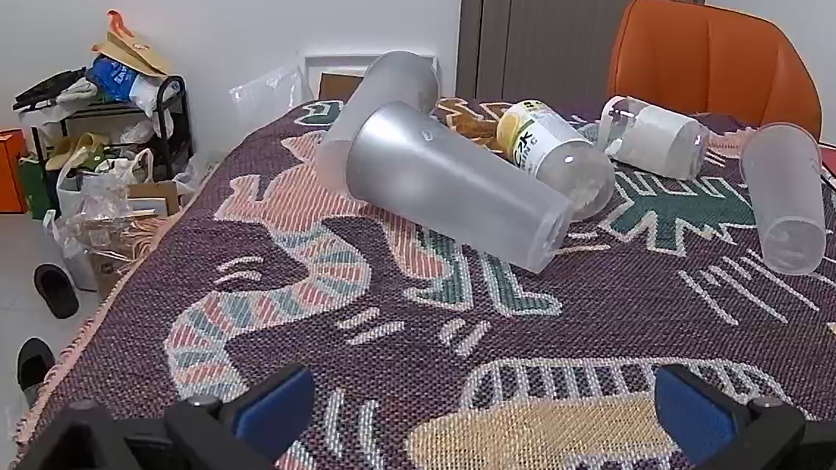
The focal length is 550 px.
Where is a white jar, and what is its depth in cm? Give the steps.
Position in the image: (655, 135)
Edge pixels: (599, 121), (704, 156)
Span in the image = √((704 - 599)² + (156 - 121)²) = 111 px
Actual span ≈ 10.9 cm
Depth = focal length · actual span / span in the image = 550 · 10.9 / 111 = 54.0 cm
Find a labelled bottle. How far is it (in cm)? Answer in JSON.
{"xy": [551, 154], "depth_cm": 41.3}
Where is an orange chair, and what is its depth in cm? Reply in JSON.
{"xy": [713, 66], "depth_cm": 98.6}
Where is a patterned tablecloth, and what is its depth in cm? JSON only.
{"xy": [567, 337], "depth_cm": 30.5}
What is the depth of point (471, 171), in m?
0.361
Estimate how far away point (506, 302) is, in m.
0.330
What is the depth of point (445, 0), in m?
1.708
